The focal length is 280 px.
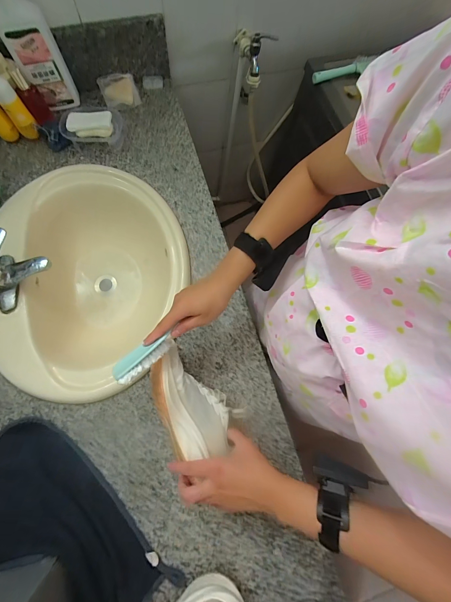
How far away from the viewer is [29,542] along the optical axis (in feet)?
1.566

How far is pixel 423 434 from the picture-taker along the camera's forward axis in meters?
0.240

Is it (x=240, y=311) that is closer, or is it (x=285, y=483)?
(x=285, y=483)

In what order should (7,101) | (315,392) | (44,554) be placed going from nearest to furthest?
1. (315,392)
2. (44,554)
3. (7,101)

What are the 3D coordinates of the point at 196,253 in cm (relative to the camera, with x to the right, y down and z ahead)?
(-6.9, -11.3, 62.1)

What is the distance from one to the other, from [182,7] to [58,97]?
36.6 cm

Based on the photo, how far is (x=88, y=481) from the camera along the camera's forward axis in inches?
20.41

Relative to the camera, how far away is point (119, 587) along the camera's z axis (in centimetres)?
48.8

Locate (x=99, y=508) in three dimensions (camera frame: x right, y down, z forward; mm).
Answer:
(-217, 344, 511)

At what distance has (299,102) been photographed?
0.851 m

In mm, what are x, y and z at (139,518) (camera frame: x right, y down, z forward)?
(-148, 358, 515)

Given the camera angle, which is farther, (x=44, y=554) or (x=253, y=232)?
(x=44, y=554)

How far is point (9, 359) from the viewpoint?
537 mm

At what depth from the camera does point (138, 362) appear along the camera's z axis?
435 mm

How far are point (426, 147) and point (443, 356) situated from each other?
0.158 meters

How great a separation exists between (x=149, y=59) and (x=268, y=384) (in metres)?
0.828

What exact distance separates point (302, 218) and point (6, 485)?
662mm

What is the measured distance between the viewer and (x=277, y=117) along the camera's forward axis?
1008mm

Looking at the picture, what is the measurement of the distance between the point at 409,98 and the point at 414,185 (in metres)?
0.069

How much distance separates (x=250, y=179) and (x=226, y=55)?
63.6cm

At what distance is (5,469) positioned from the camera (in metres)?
0.500

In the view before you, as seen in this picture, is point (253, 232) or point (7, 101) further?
point (7, 101)

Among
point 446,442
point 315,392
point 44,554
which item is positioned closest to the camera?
point 446,442
